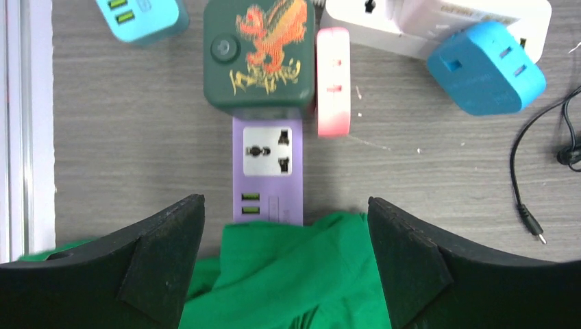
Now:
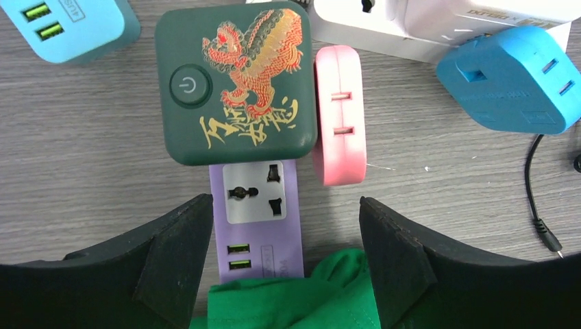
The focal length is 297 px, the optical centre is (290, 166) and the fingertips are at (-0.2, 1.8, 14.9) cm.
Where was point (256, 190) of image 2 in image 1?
[269, 150]
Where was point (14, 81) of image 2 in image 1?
[91, 57]
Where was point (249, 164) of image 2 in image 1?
[264, 127]
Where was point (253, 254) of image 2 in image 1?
[262, 202]
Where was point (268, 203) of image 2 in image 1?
[278, 162]
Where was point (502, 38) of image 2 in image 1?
[470, 31]
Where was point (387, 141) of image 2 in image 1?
[384, 124]
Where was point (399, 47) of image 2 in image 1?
[396, 44]
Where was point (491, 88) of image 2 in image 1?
[466, 74]
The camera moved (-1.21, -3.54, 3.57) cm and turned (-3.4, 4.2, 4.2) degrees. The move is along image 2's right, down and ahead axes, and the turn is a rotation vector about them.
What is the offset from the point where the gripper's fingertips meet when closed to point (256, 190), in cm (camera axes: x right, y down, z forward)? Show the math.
Same point in image 1: (269, 150)
Lens distortion: small
With the camera's turn undone = (269, 150) rotated by (3.4, -4.2, -4.2) degrees = (245, 134)
Parallax in y = 134 − 190 = -56 px
Pixels from centre = 134 − 166 = -32 px
Depth = (focal length × move down − pixels from centre × move ahead) ÷ parallax = (297 × (-3.54) − (-32) × 3.57) ÷ (-56) = (-1051.38 − (-114.24)) ÷ (-56) = -937.14 ÷ (-56) = 16.7 cm
Right of the camera = (x − centre x) × depth ÷ focal length = (256 − 290) × 16.7 ÷ 297 = -1.9 cm
Down from the camera = (y − centre y) × depth ÷ focal length = (190 − 166) × 16.7 ÷ 297 = 1.3 cm
From the fingertips = (right, down, depth) − fingertips = (-1.9, 1.3, 16.7) − (-0.2, 1.8, 14.9) = (-1.7, -0.5, 1.8) cm
Would closing now pinch that exact spot? maybe
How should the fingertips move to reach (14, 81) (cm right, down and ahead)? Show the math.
Same point in image 1: (91, 57)
Lens distortion: small
With the camera's turn undone = (91, 57) rotated by (3.4, -4.2, -4.2) degrees = (44, 47)
Parallax in y = 47 − 81 = -34 px
Pixels from centre = 47 − 166 = -119 px
Depth = (focal length × move down − pixels from centre × move ahead) ÷ parallax = (297 × (-3.54) − (-119) × 3.57) ÷ (-34) = (-1051.38 − (-424.83)) ÷ (-34) = -626.55 ÷ (-34) = 18.4 cm
Right of the camera ≈ -17.3 cm
Down from the camera ≈ -5.3 cm
From the fingertips = (right, down, depth) − fingertips = (-17.3, -5.3, 18.4) − (-0.2, 1.8, 14.9) = (-17.1, -7.1, 3.5) cm
Would closing now pinch that exact spot? no
